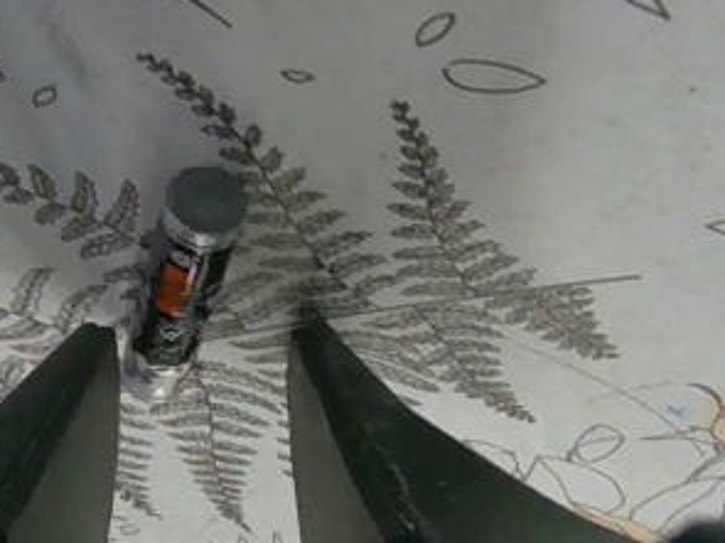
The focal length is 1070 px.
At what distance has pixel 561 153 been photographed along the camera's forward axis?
0.12m

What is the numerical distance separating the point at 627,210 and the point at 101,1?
62 millimetres

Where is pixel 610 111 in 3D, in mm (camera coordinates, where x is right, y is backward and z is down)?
(25, -113, -16)

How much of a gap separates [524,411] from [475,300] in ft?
0.08

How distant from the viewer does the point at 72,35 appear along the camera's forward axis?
0.372ft

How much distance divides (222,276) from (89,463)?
0.04 meters

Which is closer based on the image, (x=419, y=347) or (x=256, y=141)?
(x=256, y=141)

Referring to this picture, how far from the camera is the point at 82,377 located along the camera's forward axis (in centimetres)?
11.7

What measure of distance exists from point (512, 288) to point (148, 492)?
0.09m

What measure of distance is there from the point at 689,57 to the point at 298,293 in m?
0.06

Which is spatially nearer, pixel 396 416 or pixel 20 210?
pixel 396 416

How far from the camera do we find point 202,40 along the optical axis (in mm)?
112

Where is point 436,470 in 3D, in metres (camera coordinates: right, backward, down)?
(0.006, -0.094, 0.017)

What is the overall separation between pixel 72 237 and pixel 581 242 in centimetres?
6.5

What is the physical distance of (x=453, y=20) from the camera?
0.349 feet

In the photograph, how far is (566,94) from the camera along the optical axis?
0.367 feet

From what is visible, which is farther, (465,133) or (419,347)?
(419,347)

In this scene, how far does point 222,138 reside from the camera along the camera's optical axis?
0.404 feet

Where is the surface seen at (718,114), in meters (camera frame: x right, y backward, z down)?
(0.035, -0.111, -0.016)

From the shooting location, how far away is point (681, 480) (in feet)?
0.54

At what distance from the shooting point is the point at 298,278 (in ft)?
0.46
